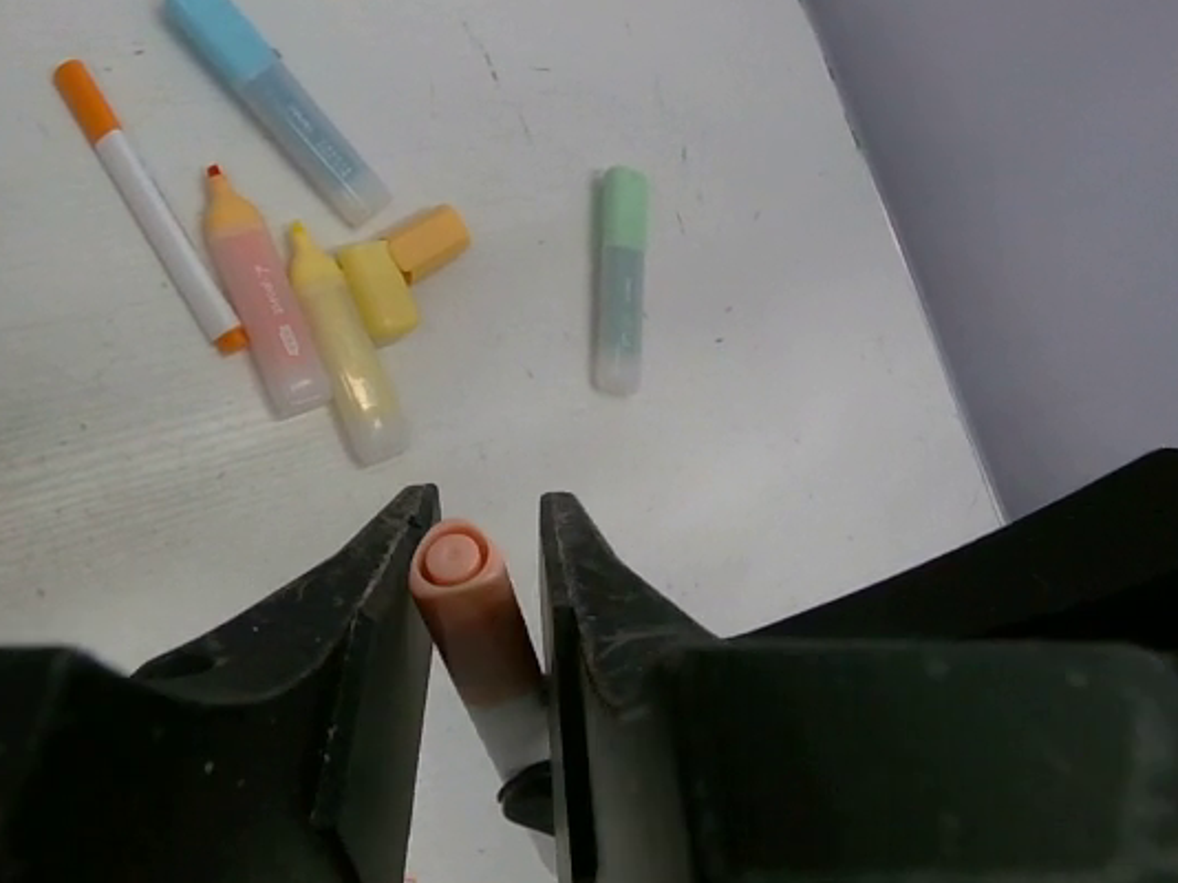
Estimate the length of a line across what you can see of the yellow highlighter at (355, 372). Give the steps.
Physical span ≈ 10.2 cm
Edges: (303, 225), (386, 458)
Span in the image = √((386 - 303)² + (458 - 225)²) = 247 px
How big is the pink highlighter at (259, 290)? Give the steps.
Physical span ≈ 10.3 cm
Edges: (210, 169), (308, 410)
Span in the image = √((308 - 210)² + (410 - 169)²) = 260 px
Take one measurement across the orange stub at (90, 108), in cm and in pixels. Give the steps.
Physical span ≈ 2.8 cm
Edges: (64, 65), (105, 133)
Span in the image = √((105 - 64)² + (133 - 65)²) = 79 px
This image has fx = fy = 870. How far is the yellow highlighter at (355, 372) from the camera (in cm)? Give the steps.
Distance = focal length · physical span / span in the image = 870 · 10.2 / 247 = 35.9 cm
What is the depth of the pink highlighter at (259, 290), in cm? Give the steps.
Distance = focal length · physical span / span in the image = 870 · 10.3 / 260 = 34.5 cm
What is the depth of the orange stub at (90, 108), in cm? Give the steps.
Distance = focal length · physical span / span in the image = 870 · 2.8 / 79 = 30.8 cm
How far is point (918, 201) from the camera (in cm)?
61.9
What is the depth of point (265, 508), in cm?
33.4
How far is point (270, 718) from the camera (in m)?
0.066
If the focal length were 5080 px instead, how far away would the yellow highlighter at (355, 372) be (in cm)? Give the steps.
Distance = focal length · physical span / span in the image = 5080 · 10.2 / 247 = 209.8 cm
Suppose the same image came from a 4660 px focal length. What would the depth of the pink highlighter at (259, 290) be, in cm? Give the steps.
Distance = focal length · physical span / span in the image = 4660 · 10.3 / 260 = 184.6 cm
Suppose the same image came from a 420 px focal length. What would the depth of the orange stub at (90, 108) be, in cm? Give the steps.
Distance = focal length · physical span / span in the image = 420 · 2.8 / 79 = 14.9 cm
